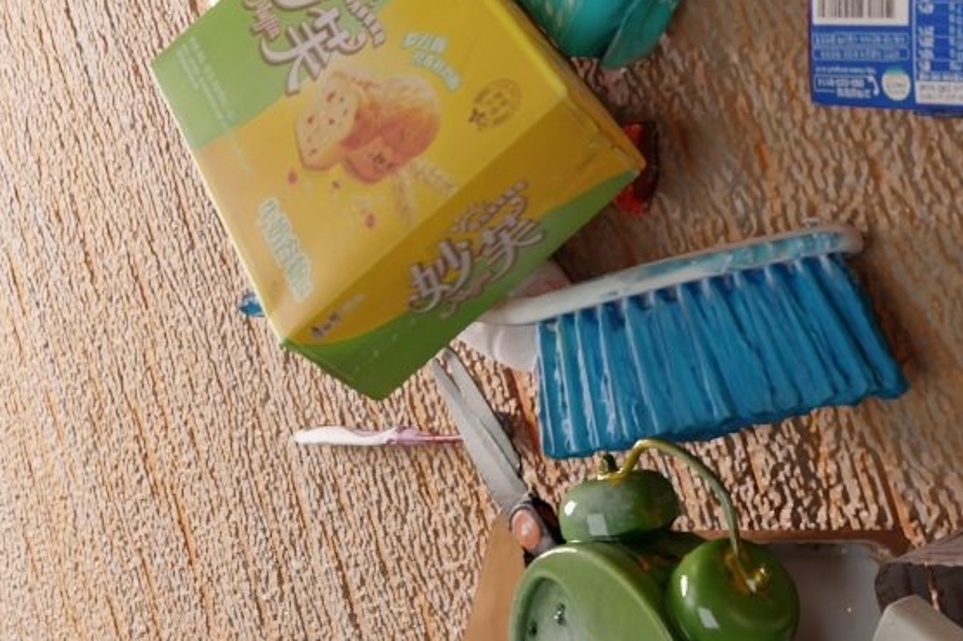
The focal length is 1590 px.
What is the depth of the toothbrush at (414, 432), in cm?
86.5
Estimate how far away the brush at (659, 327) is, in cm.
68.7
